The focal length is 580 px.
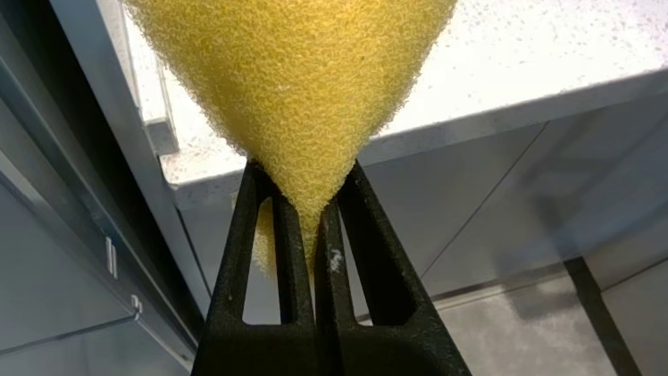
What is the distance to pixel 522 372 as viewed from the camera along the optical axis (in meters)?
1.116

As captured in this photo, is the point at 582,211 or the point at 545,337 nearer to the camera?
the point at 582,211

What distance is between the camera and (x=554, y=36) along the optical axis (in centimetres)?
43.4

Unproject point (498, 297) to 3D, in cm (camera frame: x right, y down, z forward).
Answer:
(30.9, 20.9, 116.8)

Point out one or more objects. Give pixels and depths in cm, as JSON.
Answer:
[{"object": "bench", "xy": [574, 45], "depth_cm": 43.2}]

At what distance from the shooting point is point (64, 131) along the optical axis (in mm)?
260

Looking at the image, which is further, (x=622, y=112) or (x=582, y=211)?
(x=582, y=211)

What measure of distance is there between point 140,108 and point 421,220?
0.380 metres

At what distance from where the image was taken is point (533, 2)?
44.6 centimetres

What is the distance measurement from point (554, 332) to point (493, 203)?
0.634m

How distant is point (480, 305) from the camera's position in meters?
1.160

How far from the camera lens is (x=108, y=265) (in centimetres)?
30.7

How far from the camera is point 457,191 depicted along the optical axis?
0.560 meters

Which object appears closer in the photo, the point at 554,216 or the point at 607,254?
the point at 554,216

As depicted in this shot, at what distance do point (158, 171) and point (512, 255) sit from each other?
68.3cm

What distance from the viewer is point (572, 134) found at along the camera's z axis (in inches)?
19.72

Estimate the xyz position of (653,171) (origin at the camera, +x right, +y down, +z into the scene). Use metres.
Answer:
(0.343, -0.019, 0.681)

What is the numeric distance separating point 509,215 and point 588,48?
282mm
